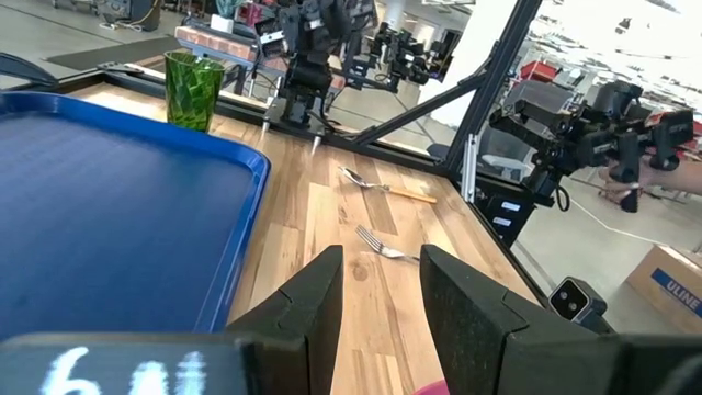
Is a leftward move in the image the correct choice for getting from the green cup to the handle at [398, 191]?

no

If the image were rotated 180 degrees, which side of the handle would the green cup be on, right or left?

right

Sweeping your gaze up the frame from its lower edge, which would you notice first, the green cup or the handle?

the handle

